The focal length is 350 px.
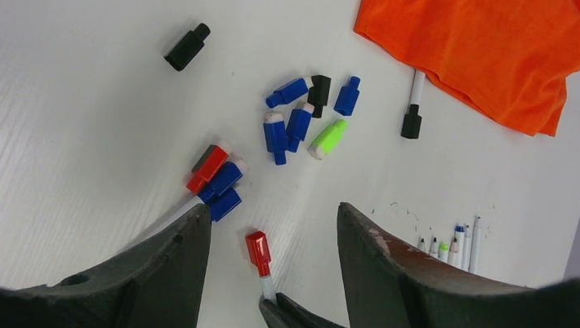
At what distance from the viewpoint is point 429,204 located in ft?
1.302

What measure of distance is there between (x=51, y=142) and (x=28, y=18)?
6.7 centimetres

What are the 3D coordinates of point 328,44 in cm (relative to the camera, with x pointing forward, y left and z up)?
(29.7, -3.2, 10.0)

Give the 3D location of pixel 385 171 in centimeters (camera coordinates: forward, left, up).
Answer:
(35.0, -9.3, -0.8)

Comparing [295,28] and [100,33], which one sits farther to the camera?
[295,28]

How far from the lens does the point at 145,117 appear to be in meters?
0.220

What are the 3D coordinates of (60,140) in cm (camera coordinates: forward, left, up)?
(19.5, 13.1, 1.3)

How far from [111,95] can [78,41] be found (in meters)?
0.034

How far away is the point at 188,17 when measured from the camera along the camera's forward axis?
0.229m

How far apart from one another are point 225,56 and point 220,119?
0.144 feet

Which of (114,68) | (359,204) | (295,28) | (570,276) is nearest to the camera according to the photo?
(114,68)

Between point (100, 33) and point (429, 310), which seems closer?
point (429, 310)

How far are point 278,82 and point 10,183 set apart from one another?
184 mm

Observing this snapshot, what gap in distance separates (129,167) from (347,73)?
196 millimetres

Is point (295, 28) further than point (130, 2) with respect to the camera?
Yes

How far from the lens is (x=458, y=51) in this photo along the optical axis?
0.374 m

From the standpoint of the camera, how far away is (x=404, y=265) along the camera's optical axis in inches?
3.28

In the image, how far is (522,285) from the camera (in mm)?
554

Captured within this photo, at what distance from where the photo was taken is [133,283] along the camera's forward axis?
0.069 meters

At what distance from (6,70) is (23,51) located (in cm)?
1.3

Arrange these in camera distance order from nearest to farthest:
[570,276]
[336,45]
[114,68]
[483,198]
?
1. [114,68]
2. [336,45]
3. [483,198]
4. [570,276]

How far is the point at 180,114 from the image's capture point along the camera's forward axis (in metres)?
0.233

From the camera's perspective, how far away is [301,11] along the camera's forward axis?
279 millimetres
